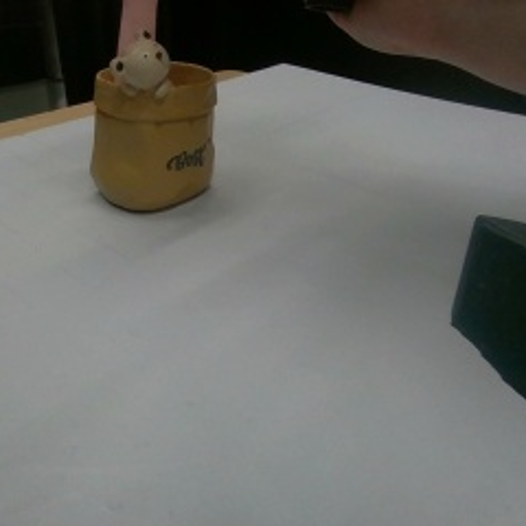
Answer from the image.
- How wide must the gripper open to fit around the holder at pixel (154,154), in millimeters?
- 74 millimeters.
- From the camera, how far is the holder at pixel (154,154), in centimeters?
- 28.7 centimeters.
